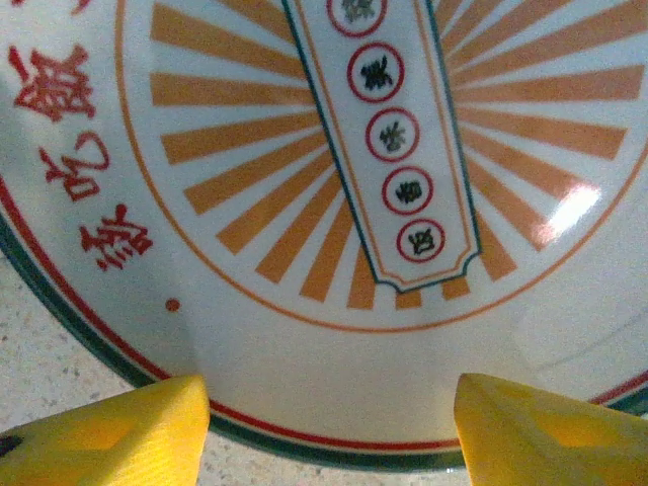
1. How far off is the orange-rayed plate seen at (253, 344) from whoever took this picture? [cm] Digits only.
10.0
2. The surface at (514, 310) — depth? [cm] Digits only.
9.9
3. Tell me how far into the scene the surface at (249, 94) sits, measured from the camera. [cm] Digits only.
8.2
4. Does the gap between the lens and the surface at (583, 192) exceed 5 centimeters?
Yes
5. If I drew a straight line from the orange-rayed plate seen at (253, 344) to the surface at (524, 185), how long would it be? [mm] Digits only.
74
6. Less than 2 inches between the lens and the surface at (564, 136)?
No
